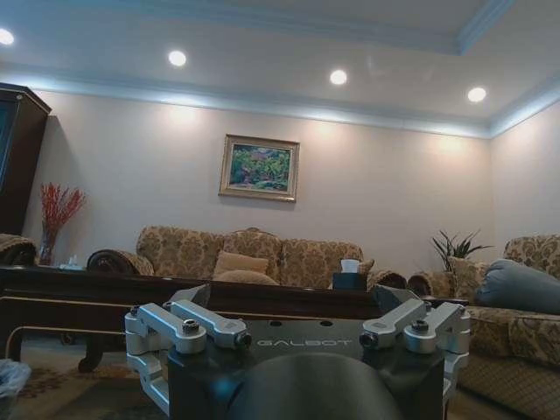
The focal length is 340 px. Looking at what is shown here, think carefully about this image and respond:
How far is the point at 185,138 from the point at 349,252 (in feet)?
6.563

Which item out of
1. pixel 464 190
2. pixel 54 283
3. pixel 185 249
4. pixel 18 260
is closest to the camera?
pixel 54 283

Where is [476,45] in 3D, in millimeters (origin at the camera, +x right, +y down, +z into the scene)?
(1648, -1386, 2793)

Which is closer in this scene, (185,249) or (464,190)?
(185,249)

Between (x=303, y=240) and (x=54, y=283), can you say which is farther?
(x=303, y=240)

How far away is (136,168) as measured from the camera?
341.4 cm

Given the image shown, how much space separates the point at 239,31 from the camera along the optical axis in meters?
2.838

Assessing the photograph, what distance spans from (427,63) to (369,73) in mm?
508

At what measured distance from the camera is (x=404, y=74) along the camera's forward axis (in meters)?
3.246

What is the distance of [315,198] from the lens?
3.550 metres

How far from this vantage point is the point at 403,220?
11.812 ft

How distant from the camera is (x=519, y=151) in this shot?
3.471 m

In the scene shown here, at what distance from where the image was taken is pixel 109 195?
3328 millimetres

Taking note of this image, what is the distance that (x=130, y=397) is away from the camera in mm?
1430

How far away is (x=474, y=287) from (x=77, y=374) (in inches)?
88.63

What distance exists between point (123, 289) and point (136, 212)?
2326 millimetres

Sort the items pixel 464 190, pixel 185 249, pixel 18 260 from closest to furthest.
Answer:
1. pixel 18 260
2. pixel 185 249
3. pixel 464 190

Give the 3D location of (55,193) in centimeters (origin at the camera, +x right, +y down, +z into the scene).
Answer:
(-199.7, -17.4, 307.2)

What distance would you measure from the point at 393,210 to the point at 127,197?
270.9 centimetres

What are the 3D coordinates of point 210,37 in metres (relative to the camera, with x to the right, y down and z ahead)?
(-0.567, -1.515, 2.930)

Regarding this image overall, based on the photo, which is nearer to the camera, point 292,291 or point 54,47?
point 292,291

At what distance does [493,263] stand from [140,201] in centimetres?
295.8

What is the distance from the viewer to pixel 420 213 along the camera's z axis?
3638mm
